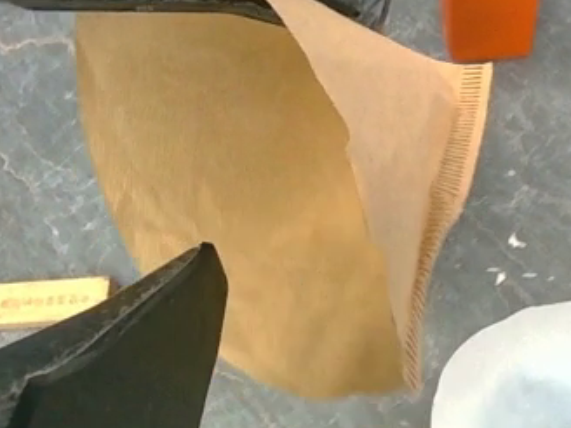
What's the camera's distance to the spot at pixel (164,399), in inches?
4.7 inches
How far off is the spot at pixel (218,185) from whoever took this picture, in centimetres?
18.9 centimetres
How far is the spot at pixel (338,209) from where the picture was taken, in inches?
7.1 inches
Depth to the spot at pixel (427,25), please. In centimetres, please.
51.6 centimetres
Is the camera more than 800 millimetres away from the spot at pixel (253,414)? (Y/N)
N
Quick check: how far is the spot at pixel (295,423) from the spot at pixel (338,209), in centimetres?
28.0 centimetres
